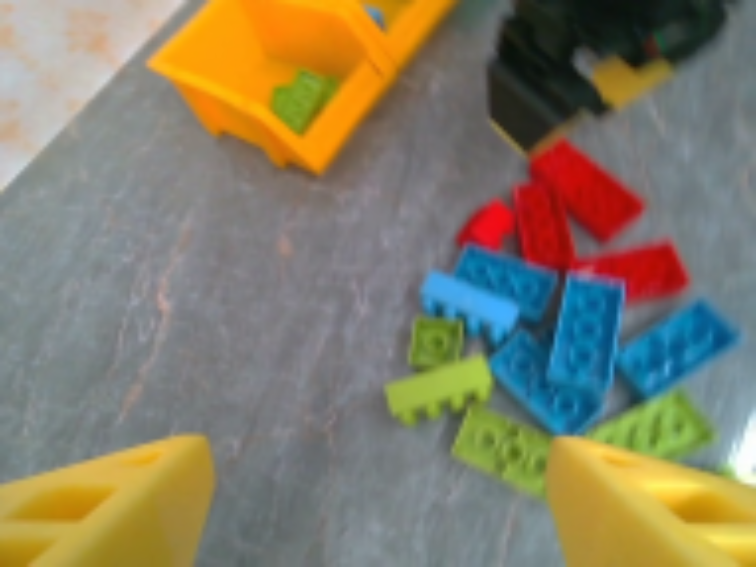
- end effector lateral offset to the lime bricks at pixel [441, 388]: 3.8 centimeters right.
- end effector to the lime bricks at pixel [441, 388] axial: 15.5 centimeters.
